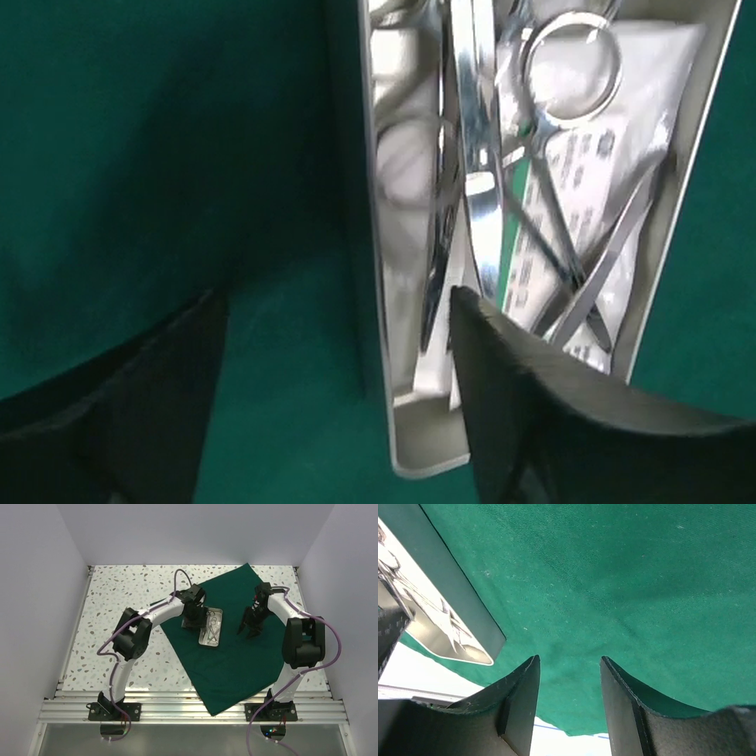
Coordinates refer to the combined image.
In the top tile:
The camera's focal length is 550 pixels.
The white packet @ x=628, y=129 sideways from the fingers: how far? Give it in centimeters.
Right by 7.7 centimeters.
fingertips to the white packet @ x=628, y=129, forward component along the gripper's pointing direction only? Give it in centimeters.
3.1 centimeters.
